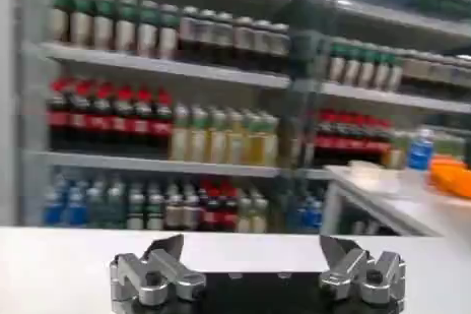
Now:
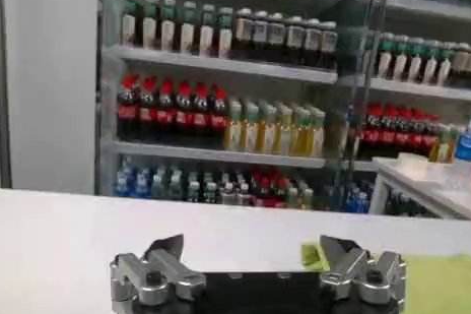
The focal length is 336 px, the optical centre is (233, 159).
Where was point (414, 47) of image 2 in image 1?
[365, 52]
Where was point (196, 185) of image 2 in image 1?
[139, 198]
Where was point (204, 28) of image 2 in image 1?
[144, 27]
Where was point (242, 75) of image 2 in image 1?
[191, 79]
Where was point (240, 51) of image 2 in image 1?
[184, 52]
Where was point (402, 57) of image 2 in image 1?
[353, 62]
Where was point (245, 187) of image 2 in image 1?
[193, 199]
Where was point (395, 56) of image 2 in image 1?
[347, 61]
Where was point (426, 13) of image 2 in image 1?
[376, 19]
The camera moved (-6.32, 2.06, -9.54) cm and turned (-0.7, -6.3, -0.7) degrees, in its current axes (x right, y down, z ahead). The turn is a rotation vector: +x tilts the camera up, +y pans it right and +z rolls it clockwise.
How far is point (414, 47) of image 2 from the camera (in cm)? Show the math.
Same point in image 1: (365, 52)
Lens distortion: small
Corrected for the turn = (365, 52) rotated by (0.7, 6.3, 0.7) degrees = (412, 44)
Parallax in y = 44 - 47 = -3 px, too small to triangulate
Depth ≈ 143.9 cm
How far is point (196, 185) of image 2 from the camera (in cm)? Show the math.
Same point in image 1: (139, 198)
Lens distortion: small
Corrected for the turn = (139, 198) rotated by (0.7, 6.3, 0.7) degrees = (177, 192)
Parallax in x = 177 - 196 = -19 px
Pixels from centre = 177 - 233 = -56 px
Depth = (focal length × move right - pixels from centre × move ahead) / parallax = (336 × (-6.32) - (-56) × (-9.54)) / (-19) = (-2123.52 - 534.24) / (-19) = -2657.76 / (-19) = 139.9 cm
